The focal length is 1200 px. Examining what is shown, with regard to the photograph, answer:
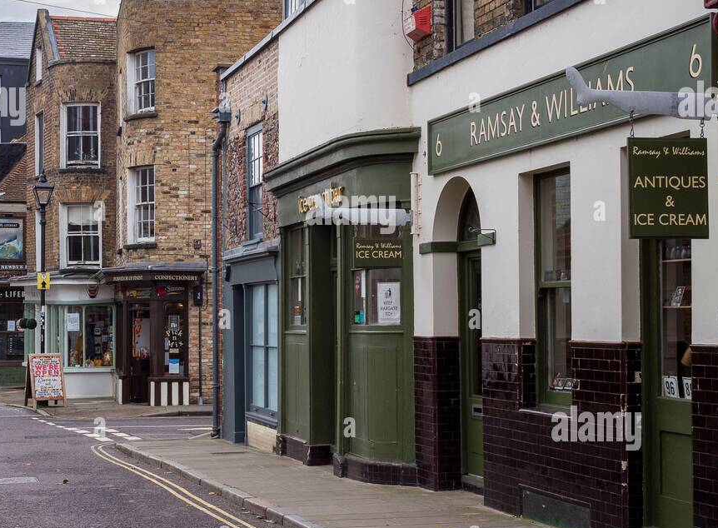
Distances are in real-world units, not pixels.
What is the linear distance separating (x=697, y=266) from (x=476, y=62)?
4661 millimetres

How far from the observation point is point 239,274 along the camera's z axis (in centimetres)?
2124

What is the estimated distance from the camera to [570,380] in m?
11.1

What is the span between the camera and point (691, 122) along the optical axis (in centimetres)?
904

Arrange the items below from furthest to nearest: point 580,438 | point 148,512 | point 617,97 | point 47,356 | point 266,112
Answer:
point 47,356 → point 266,112 → point 148,512 → point 580,438 → point 617,97

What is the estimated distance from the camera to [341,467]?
1570 centimetres

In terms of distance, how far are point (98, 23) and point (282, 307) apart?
80.1 feet

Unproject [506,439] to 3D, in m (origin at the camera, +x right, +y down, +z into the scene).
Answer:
(1.48, 1.76, 12.09)

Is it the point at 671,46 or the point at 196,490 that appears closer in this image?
the point at 671,46

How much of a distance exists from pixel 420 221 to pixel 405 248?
1.71 ft

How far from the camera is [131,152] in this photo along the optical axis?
35.2 m

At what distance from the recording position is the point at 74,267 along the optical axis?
37.8 m

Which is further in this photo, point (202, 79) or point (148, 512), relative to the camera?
point (202, 79)

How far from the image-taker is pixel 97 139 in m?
38.3

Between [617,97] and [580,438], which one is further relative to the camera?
[580,438]

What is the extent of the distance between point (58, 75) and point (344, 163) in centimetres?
2514

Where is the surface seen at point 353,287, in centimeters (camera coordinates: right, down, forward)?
(-7, 31, 1569)

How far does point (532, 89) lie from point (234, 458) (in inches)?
364

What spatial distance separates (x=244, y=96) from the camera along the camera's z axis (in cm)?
2124

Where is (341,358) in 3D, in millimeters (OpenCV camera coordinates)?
(-223, 1231, 15685)

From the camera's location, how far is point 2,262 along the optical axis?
44755 mm

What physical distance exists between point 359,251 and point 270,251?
4584 millimetres

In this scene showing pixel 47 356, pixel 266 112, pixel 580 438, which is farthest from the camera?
pixel 47 356
